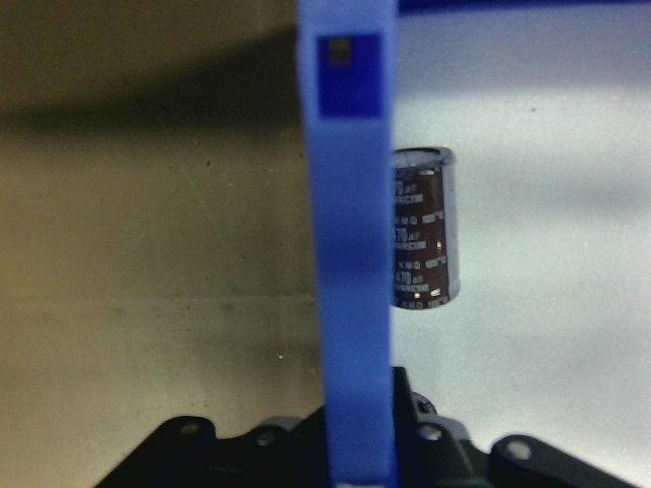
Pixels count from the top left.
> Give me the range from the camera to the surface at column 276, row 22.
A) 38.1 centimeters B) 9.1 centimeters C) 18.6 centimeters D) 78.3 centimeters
C)
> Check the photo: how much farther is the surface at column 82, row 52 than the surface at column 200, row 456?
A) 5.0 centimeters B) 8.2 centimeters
B)
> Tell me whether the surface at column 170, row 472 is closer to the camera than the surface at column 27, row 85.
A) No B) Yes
B)
